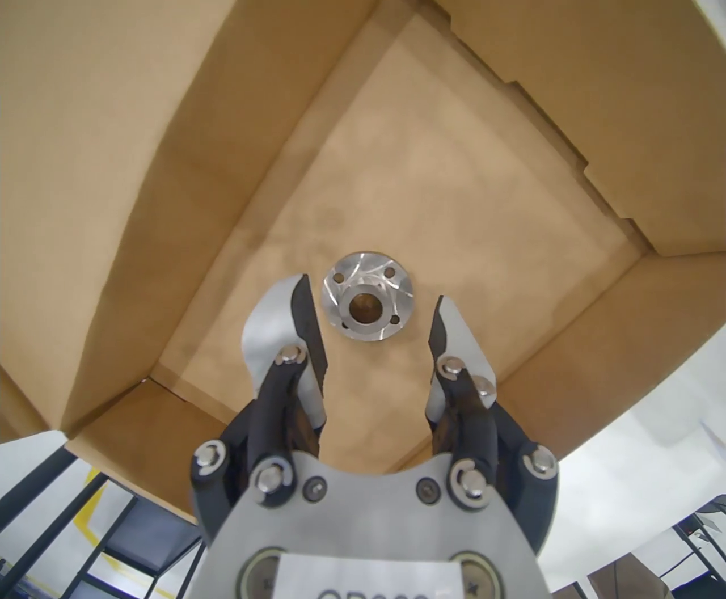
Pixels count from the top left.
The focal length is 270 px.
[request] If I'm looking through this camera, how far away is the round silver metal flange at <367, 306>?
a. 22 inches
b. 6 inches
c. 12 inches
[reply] b.
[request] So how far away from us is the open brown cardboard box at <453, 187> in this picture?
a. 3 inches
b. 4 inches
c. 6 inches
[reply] c.
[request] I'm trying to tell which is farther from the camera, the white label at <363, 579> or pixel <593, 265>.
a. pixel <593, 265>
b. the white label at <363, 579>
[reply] a.
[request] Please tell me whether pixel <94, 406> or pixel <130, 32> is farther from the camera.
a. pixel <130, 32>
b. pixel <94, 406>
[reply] b.
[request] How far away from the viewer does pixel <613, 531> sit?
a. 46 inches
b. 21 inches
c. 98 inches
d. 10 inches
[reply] d.
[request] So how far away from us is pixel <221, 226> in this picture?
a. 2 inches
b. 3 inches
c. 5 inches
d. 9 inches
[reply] c.
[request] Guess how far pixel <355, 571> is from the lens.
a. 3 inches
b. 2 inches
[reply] b.
